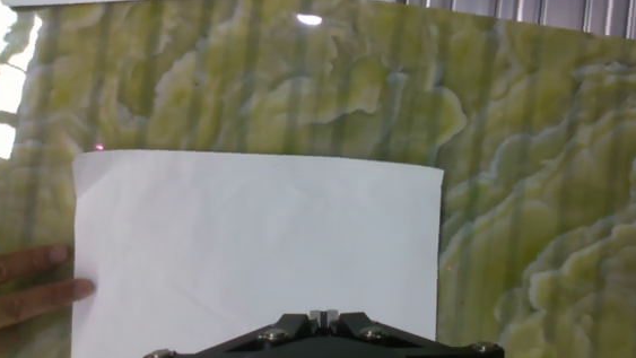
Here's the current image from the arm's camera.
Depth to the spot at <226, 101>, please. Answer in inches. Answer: 16.7in
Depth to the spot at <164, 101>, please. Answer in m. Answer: 0.424m
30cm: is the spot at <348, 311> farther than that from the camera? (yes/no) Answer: yes
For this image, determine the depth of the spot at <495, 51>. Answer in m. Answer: 0.433m
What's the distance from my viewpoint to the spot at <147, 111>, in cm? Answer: 42.3cm
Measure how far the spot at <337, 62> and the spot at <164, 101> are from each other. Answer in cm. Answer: 14.6cm
